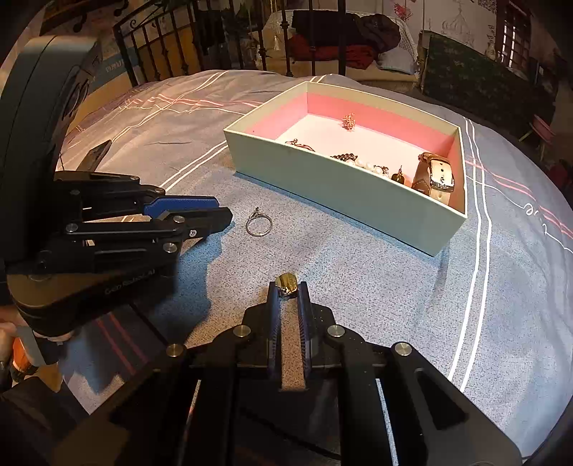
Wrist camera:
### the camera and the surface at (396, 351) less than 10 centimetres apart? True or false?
true

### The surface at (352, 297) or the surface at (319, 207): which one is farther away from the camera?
the surface at (319, 207)

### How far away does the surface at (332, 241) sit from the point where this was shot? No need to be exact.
about 15 centimetres

